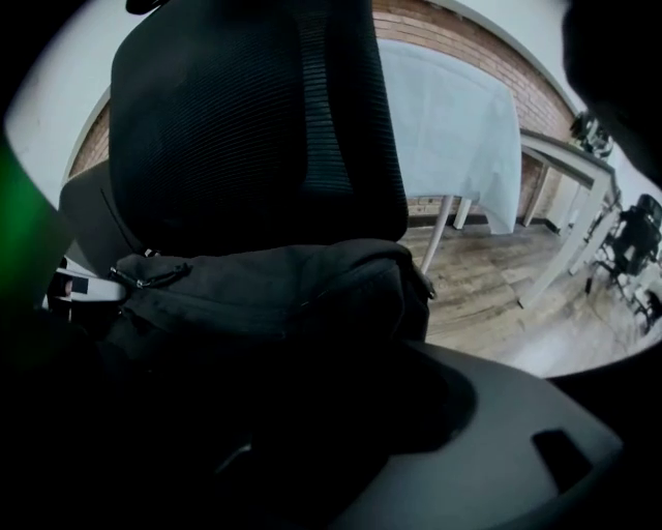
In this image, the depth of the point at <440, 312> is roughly 22.8 in.
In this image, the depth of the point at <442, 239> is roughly 35.2 in.
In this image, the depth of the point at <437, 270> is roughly 28.8 in.
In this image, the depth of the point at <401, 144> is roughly 8.9 in.
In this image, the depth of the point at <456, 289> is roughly 25.4 in.
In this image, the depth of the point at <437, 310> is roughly 23.0 in.
